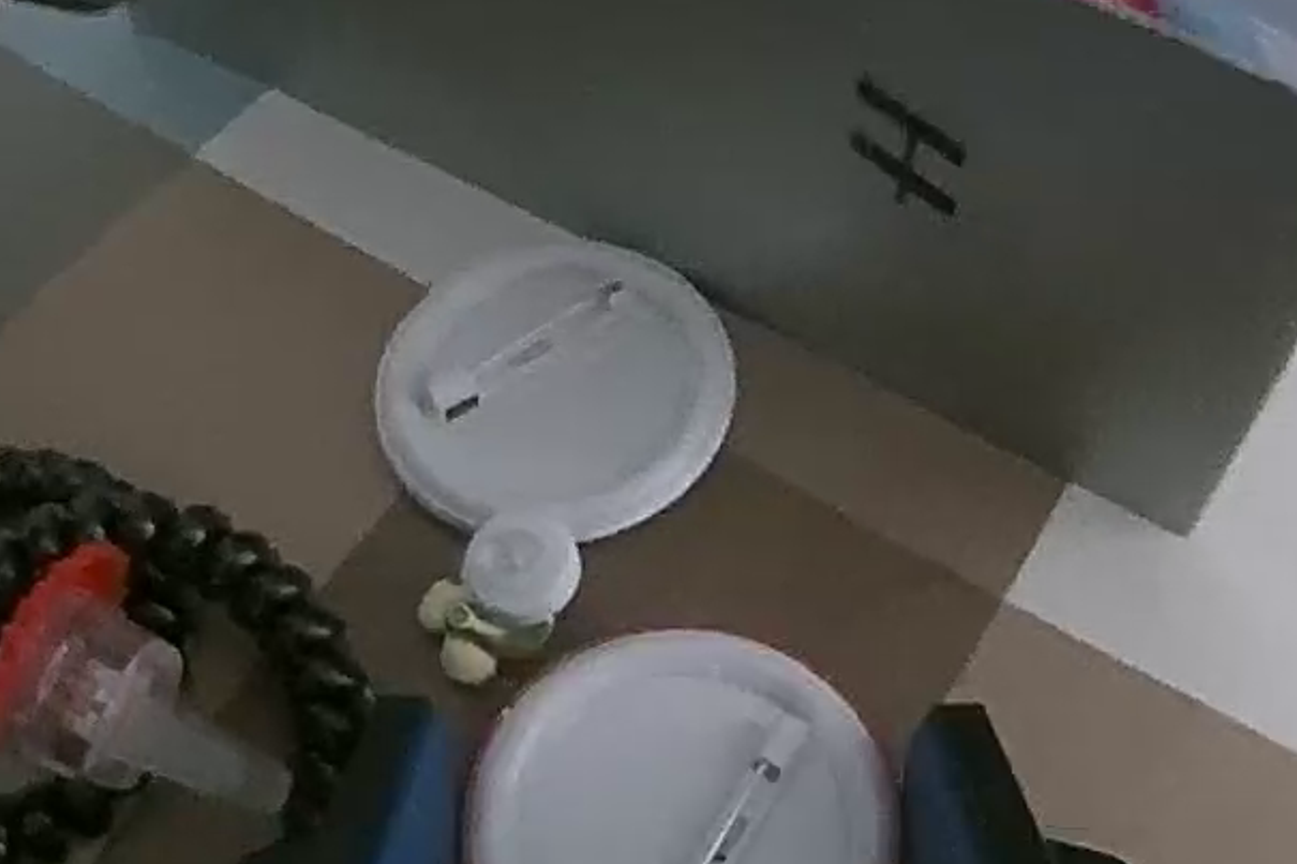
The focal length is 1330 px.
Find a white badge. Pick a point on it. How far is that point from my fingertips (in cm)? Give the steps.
Where the fingertips would meet: pixel (699, 759), depth ≈ 12.9 cm
White badge: pixel (556, 386), depth ≈ 15.4 cm
Forward = object depth − fingertip depth = 15.4 − 12.9 = 2.5 cm
Right of the fingertips ≈ -1.6 cm
Down from the fingertips ≈ -3.7 cm
Distance = √(forward² + right² + down²) = √(2.5² + (-1.6)² + (-3.7)²) = 4.7 cm
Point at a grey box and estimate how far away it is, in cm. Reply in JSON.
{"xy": [652, 22], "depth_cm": 13.2}
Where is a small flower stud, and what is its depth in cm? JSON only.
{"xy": [498, 590], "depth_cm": 13.2}
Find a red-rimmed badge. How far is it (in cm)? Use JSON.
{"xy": [678, 837], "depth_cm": 12.1}
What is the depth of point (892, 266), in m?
0.139
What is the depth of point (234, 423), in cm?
15.5
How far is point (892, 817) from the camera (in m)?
0.121
